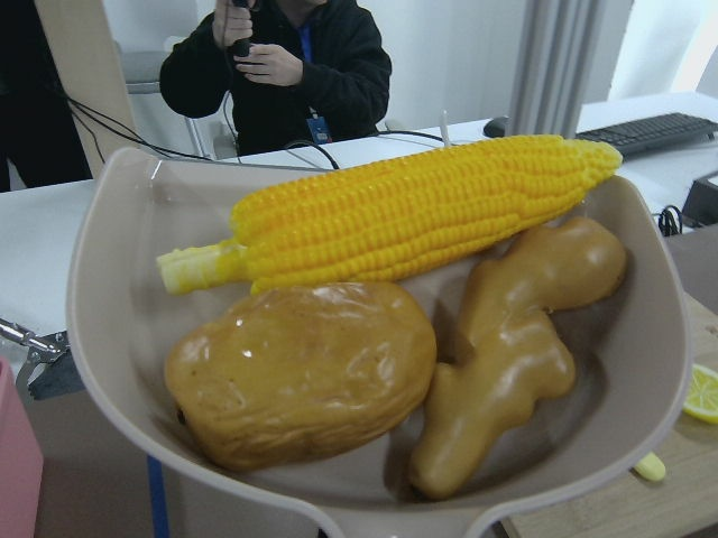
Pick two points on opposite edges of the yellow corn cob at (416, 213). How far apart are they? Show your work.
True size ~ 18.7 cm
Endpoints: (160, 270), (613, 171)
Size in the image = sqrt((613 - 160)**2 + (270 - 171)**2) = 464 px
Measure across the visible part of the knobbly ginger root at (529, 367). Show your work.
True size ~ 4.4 cm
Endpoints: (456, 333), (571, 387)
Size in the image = sqrt((571 - 456)**2 + (387 - 333)**2) = 127 px
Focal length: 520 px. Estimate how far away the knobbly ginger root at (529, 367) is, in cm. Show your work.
Depth = focal length * true size / size in the image = 520 * 4.4 / 127 = 18.0 cm
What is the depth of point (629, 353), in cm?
19.8
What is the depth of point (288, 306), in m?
0.16
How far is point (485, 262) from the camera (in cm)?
20.3
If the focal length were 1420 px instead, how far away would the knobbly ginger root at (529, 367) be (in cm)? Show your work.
Depth = focal length * true size / size in the image = 1420 * 4.4 / 127 = 49.2 cm
